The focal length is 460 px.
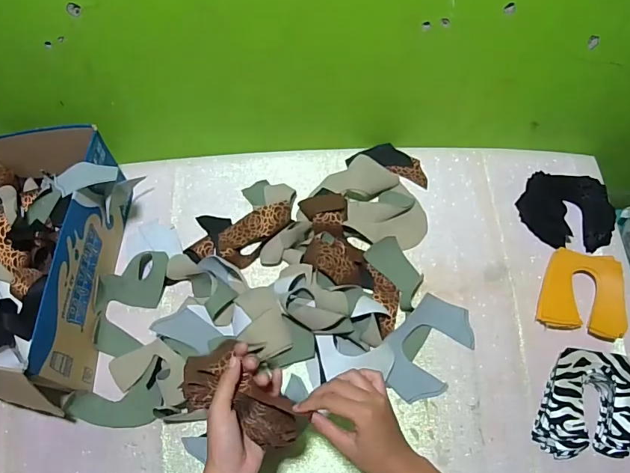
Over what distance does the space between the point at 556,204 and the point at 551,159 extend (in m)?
0.11

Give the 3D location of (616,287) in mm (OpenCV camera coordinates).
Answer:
(471, 71, 606)

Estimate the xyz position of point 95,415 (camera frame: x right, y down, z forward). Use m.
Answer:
(-0.319, 0.249, 0.573)

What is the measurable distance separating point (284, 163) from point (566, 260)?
481 millimetres

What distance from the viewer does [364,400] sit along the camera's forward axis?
0.42 m

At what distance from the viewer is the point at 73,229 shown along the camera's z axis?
54.6 centimetres

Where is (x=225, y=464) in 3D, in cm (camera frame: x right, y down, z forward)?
(-8.3, 20.3, 37.4)

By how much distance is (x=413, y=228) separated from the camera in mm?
693

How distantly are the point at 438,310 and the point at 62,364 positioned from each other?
1.707ft

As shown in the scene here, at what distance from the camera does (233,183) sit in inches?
29.11

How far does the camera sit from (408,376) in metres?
0.60

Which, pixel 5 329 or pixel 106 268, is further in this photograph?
pixel 106 268

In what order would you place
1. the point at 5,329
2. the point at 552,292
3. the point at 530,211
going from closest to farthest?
the point at 5,329 → the point at 552,292 → the point at 530,211

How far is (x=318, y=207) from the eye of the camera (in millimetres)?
666

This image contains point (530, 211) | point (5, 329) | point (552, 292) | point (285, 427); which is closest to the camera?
point (285, 427)

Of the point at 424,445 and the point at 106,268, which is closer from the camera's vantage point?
the point at 424,445

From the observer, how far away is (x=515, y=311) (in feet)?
2.07

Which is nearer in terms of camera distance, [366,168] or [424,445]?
[424,445]

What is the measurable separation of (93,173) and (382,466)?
0.50m

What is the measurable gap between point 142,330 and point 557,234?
655 mm

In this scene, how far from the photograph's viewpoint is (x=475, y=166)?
746 millimetres

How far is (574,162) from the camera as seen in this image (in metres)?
0.73

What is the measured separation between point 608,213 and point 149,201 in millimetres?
766
